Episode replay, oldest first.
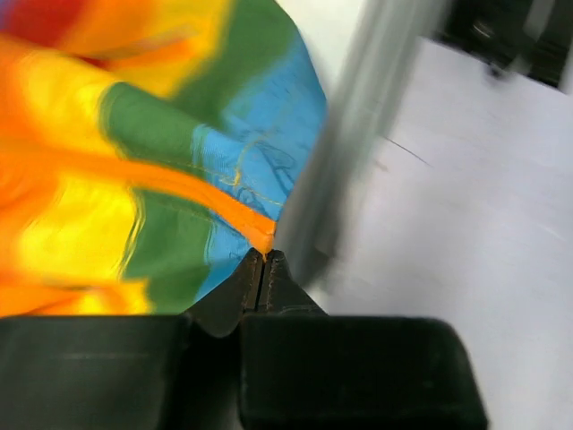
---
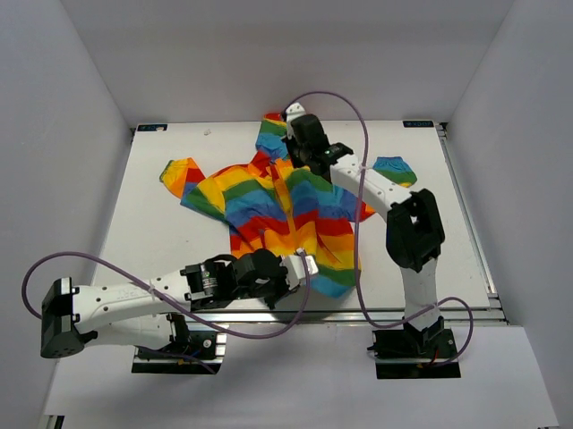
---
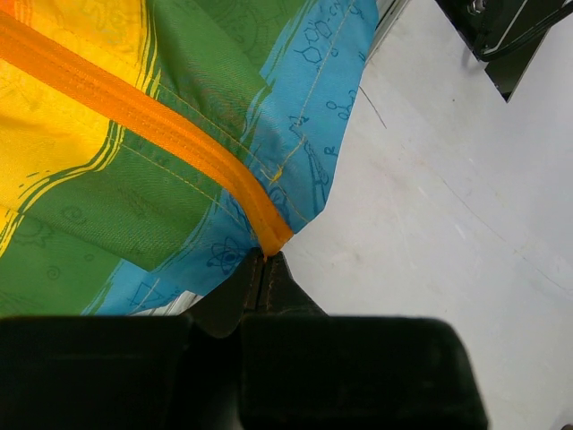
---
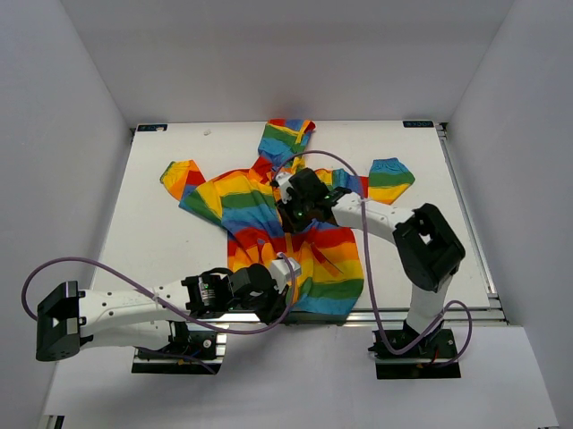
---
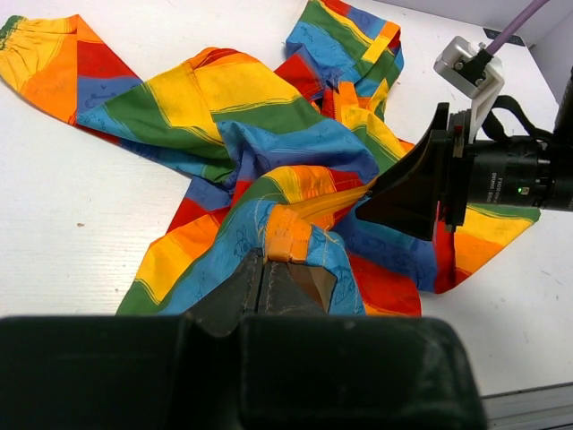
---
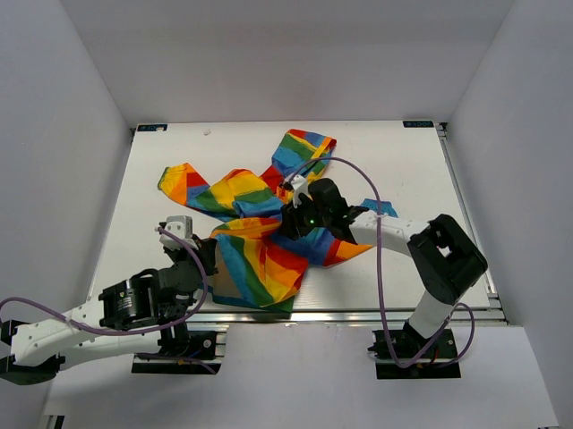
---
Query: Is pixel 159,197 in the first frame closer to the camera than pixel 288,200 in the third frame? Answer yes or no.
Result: no
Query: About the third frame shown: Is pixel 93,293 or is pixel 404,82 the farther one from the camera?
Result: pixel 404,82
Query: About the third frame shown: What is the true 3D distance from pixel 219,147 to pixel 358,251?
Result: about 14.5 cm
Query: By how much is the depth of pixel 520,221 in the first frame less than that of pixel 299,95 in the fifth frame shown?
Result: 14.7 cm
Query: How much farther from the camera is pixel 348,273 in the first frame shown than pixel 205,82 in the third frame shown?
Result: 13.9 cm
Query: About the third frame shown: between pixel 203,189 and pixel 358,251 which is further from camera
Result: pixel 358,251
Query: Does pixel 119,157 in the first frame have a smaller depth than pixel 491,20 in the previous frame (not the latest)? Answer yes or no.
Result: yes
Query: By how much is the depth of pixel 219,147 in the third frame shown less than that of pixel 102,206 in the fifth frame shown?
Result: 22.2 cm
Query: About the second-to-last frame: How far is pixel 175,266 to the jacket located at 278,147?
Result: about 16.2 cm
